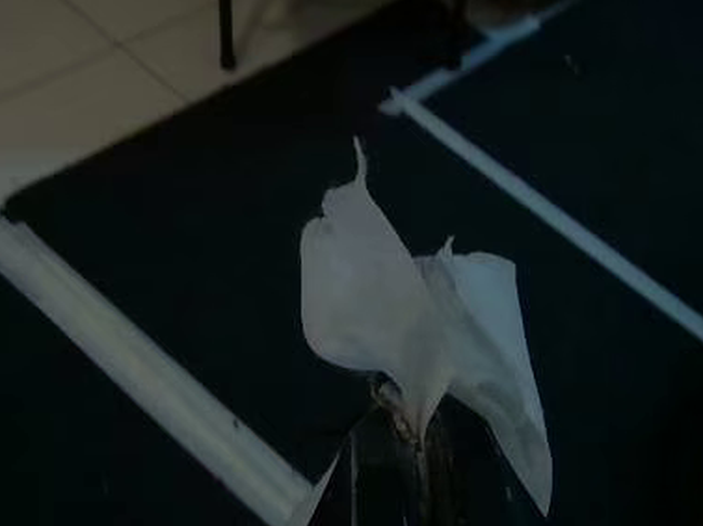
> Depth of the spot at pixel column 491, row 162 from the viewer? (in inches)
46.2 inches
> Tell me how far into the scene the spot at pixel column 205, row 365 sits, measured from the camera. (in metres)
0.867 metres
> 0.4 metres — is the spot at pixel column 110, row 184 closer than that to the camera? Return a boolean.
false
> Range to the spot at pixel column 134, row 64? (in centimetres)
118.5 centimetres
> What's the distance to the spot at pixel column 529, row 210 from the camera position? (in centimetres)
111.9 centimetres
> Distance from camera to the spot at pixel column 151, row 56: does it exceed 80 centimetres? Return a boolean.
true
